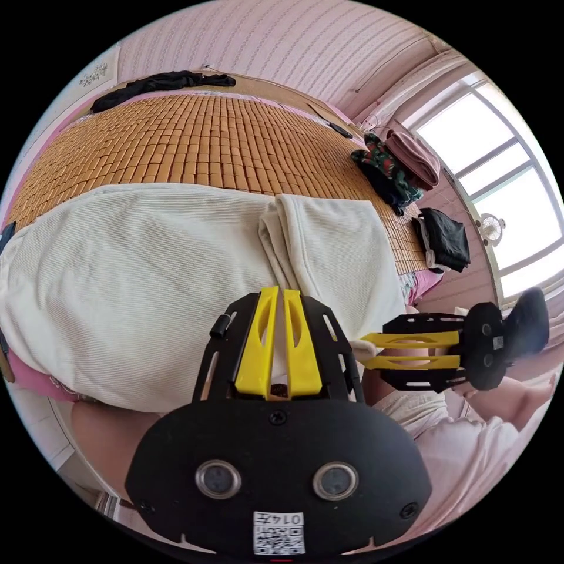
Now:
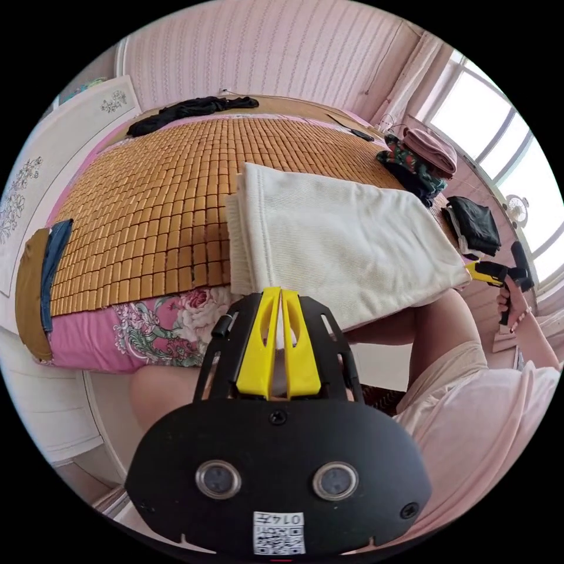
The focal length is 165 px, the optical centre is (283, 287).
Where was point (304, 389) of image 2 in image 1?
on the gripper
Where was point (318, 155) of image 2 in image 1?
[282, 144]
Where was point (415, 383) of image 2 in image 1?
hidden
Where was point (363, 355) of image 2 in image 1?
hidden
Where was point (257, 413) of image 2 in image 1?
on the gripper
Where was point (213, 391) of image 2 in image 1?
on the gripper
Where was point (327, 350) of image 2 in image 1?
on the gripper
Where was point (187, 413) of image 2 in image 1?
on the gripper
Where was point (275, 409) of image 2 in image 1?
on the gripper
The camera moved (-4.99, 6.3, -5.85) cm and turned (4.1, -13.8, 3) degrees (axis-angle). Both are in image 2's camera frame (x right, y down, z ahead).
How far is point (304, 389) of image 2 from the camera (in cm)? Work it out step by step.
Same point in image 1: it moves with the camera, so can't triangulate
Depth: about 6.0 cm
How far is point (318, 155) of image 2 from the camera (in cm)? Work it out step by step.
Same point in image 1: (282, 144)
Lens distortion: too large to triangulate
Depth: about 43.6 cm
